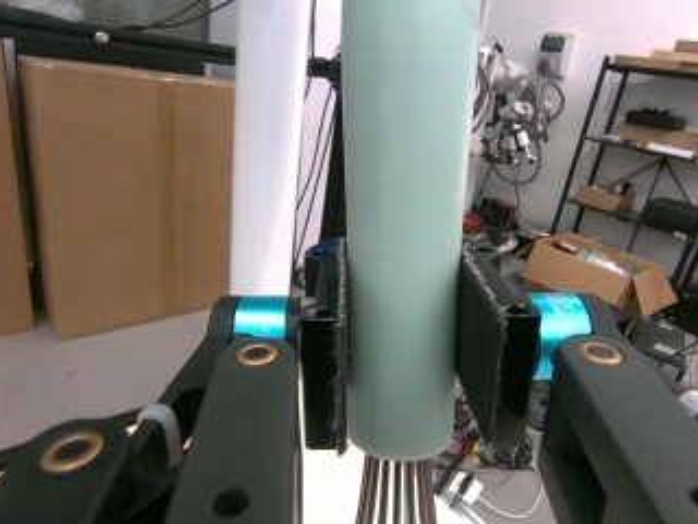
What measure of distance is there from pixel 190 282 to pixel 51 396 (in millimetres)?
617

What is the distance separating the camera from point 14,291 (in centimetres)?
152.4

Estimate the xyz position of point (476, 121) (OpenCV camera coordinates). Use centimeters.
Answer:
(77.2, -85.3, 286.7)

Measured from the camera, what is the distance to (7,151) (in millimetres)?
1400

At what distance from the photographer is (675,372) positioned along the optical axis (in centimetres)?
137.4

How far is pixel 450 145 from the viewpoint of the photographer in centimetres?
8.6

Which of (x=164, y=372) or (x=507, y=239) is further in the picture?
(x=507, y=239)

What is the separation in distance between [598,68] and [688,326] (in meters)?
1.633

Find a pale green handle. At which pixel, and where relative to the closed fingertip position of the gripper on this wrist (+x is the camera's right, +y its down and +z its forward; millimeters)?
(400, 219), offset (1, -14, -25)

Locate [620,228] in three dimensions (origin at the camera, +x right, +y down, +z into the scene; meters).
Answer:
(1.664, -0.208, 2.893)

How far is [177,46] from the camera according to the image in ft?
3.138

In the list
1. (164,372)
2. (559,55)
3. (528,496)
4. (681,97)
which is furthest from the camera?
(559,55)

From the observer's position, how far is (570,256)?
7.850ft

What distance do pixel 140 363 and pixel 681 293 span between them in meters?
2.515

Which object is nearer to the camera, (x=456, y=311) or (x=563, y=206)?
(x=456, y=311)

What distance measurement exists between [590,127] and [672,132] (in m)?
0.483

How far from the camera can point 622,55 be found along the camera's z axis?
2642 millimetres

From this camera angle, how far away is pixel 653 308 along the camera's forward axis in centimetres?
223.7
